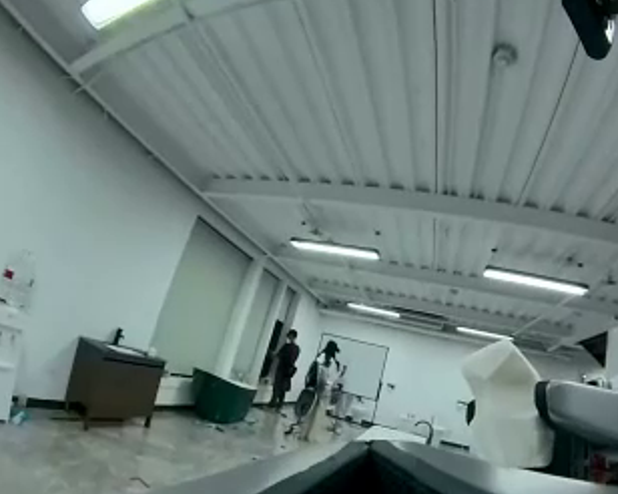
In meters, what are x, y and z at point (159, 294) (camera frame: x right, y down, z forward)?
(-1.881, 0.545, 3.684)

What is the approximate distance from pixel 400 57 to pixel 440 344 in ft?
13.39

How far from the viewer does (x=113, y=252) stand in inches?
122.46

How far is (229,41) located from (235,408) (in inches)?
169.37

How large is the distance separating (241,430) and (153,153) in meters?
3.65

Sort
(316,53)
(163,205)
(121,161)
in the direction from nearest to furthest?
1. (316,53)
2. (121,161)
3. (163,205)

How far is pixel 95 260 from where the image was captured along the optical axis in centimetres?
292.1

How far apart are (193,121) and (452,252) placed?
330.9 centimetres

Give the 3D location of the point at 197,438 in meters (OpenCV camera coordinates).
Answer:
(-1.365, 2.142, 3.051)

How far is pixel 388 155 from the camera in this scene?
99.43 inches

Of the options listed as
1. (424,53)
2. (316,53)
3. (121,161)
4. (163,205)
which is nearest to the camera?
(424,53)

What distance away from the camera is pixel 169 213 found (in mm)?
3759

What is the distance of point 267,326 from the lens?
192.46 inches

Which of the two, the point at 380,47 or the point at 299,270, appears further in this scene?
the point at 299,270

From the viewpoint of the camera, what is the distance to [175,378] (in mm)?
3884

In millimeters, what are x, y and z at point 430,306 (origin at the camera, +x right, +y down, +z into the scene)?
(1919, 922, 4476)

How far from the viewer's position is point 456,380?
4.00 metres

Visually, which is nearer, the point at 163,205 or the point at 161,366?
the point at 161,366

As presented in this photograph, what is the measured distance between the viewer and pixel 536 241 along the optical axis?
2.75 metres

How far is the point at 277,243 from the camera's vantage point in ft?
16.82

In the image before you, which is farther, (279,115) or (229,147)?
(229,147)

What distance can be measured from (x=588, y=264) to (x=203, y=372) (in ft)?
17.20

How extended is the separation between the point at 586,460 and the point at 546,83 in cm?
203.5
